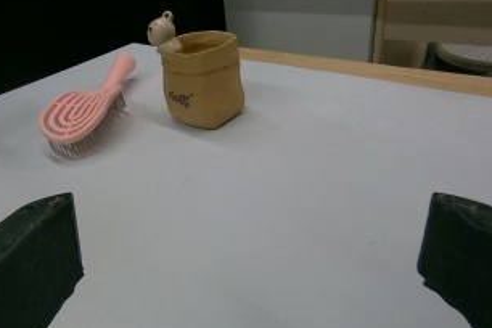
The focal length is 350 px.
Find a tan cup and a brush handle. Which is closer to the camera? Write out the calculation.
Tan cup: at (201, 69), depth ≈ 31.4 cm
Brush handle: at (123, 65), depth ≈ 48.0 cm
Comparison: 31.4 < 48.0
Answer: tan cup
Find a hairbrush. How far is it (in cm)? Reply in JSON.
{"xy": [73, 126], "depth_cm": 34.2}
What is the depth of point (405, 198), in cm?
23.2
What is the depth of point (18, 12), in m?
1.132
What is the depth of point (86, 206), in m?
0.282
